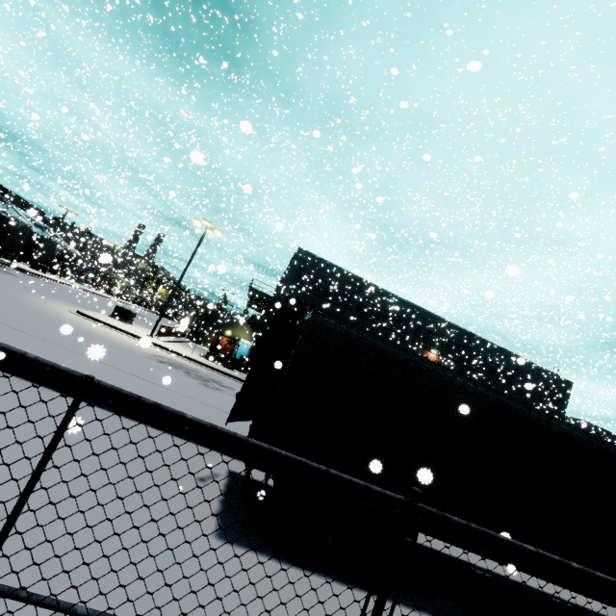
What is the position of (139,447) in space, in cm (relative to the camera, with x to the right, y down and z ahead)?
(-365, 301, 666)

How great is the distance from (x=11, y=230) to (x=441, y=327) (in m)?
47.4

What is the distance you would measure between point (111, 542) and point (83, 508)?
2.38ft

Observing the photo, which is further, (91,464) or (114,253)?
(114,253)

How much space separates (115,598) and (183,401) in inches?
270

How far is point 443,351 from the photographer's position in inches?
1513

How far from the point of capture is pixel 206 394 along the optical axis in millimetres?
13633

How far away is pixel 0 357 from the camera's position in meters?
6.02

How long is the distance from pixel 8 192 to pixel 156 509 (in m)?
76.6

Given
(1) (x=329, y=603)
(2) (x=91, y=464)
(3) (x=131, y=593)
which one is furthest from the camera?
(2) (x=91, y=464)

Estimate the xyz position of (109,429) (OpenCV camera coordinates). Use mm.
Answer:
(-4424, 2710, 6855)

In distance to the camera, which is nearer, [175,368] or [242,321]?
[242,321]

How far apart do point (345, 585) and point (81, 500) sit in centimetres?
426

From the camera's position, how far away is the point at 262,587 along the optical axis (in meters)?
4.22

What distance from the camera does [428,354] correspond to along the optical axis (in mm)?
37812

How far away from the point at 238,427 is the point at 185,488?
3710 mm

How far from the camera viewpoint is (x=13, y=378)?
7.34 meters

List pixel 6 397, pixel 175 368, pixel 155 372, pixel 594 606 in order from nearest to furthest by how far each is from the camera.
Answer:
pixel 6 397, pixel 594 606, pixel 155 372, pixel 175 368

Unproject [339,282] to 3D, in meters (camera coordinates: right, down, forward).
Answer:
(3.71, -3.03, 36.53)

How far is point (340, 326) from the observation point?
18.3ft

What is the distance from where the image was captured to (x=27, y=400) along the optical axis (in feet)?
21.5

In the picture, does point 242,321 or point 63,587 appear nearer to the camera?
point 63,587

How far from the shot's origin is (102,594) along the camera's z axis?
1.56m
